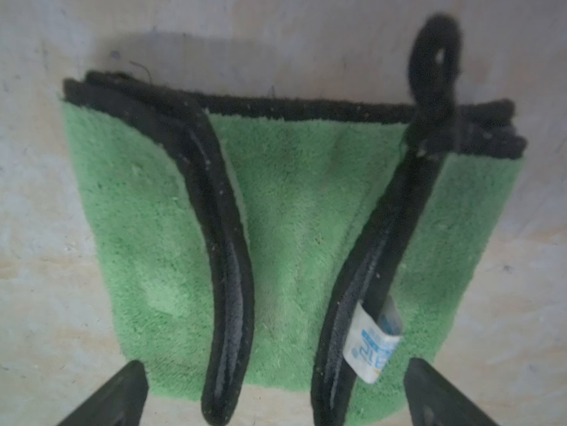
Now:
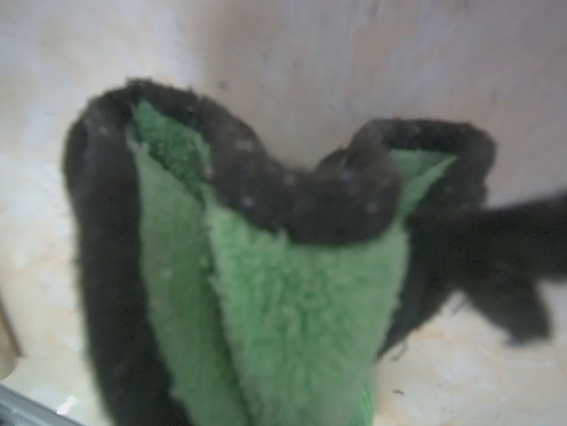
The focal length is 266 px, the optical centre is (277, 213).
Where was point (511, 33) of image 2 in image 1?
[348, 11]
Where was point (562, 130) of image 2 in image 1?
[392, 87]
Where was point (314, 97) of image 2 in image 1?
[205, 65]
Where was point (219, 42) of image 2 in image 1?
[106, 11]
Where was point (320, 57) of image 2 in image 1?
[205, 27]
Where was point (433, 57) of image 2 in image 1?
[296, 29]
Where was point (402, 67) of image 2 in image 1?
[274, 37]
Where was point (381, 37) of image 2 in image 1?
[254, 10]
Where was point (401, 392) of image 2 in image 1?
hidden
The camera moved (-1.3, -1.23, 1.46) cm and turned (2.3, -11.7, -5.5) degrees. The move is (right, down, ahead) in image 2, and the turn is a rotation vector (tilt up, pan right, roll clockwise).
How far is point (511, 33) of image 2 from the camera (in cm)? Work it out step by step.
In image 1: (348, 11)
Lens distortion: small, but non-square pixels can throw off triangulation
Depth by eye ≈ 6.7 cm
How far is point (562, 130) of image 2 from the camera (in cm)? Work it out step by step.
In image 1: (392, 87)
Lens distortion: small, but non-square pixels can throw off triangulation
Depth by eye ≈ 7.1 cm
